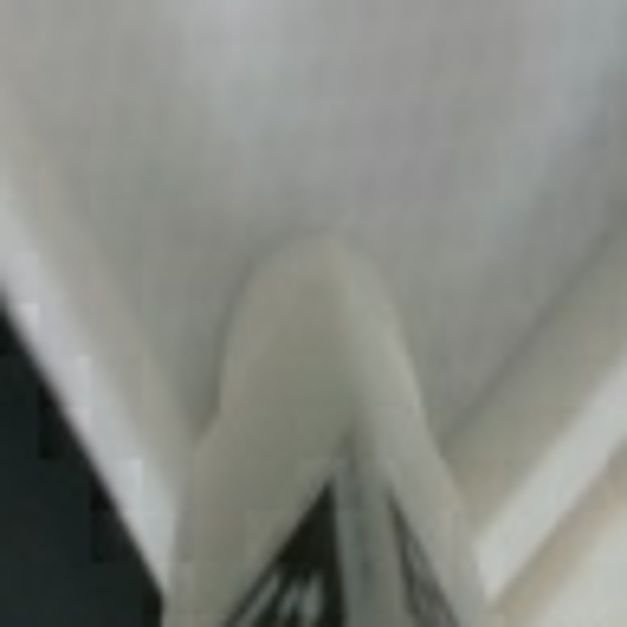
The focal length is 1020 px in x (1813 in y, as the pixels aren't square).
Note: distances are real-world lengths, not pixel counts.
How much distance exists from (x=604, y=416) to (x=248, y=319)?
0.06 m

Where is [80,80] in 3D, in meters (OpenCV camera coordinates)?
(-0.038, -0.022, 0.172)

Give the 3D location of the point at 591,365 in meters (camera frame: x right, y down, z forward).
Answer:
(0.046, 0.005, 0.167)

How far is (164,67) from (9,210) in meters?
0.03

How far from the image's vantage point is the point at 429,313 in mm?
181

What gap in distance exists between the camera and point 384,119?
6.92 inches

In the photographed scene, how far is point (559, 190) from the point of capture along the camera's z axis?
0.586ft

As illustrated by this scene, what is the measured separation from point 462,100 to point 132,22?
0.183ft

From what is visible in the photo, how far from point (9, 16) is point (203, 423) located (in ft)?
0.16

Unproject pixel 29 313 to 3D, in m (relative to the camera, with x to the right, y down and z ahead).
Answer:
(-0.044, 0.000, 0.159)

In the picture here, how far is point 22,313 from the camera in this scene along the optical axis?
0.16 m

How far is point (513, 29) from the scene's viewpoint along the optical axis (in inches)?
6.86

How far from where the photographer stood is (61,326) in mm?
161

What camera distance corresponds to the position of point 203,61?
0.566 feet

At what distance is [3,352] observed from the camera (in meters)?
0.18

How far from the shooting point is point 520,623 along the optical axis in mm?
165

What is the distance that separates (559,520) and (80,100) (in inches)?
3.47
